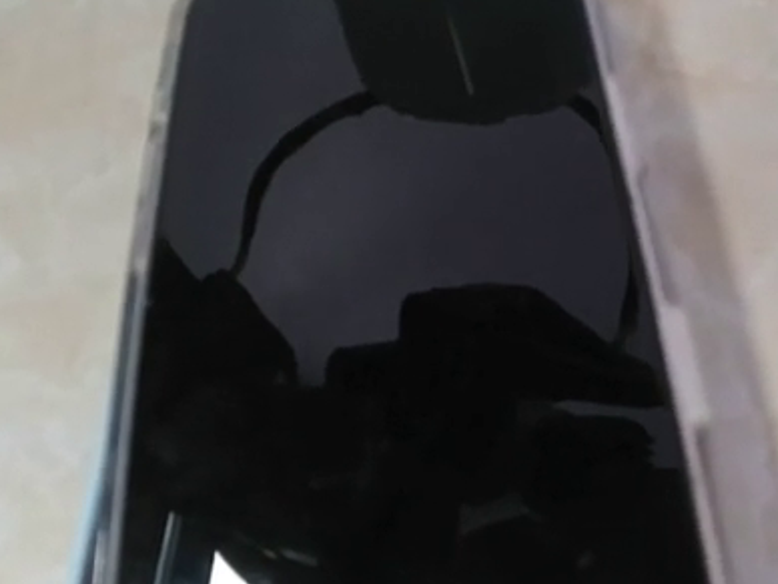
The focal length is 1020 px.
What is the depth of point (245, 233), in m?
0.143
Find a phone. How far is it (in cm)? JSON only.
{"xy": [398, 490], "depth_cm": 11.6}
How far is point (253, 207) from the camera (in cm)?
14.6
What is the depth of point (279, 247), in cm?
14.1
